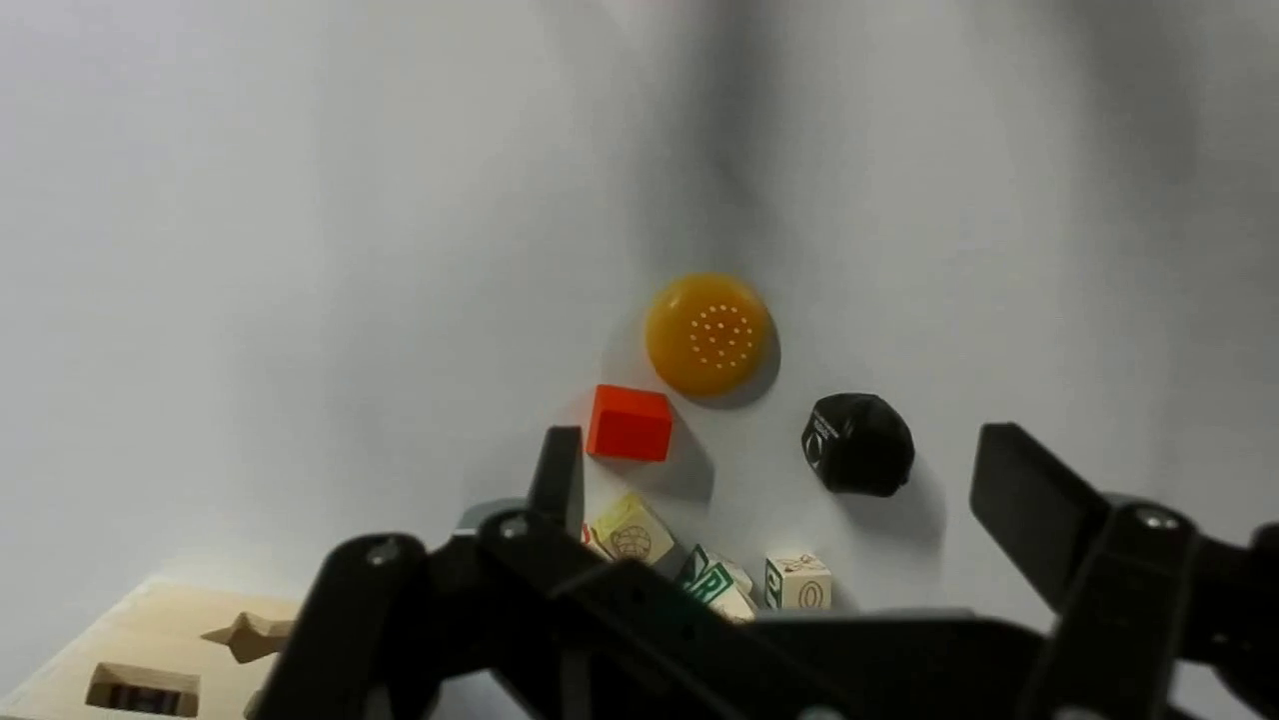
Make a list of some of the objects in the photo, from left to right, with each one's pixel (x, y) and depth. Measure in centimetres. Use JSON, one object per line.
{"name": "wooden letter block", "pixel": [166, 649], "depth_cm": 33.5}
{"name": "red cube", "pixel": [627, 423], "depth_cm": 38.0}
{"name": "wooden letter block", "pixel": [699, 560], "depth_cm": 42.3}
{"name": "orange round object", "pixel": [706, 334], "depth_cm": 39.5}
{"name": "wooden letter block", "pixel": [798, 582], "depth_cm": 41.8}
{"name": "black polyhedral object", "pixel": [854, 443], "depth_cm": 38.6}

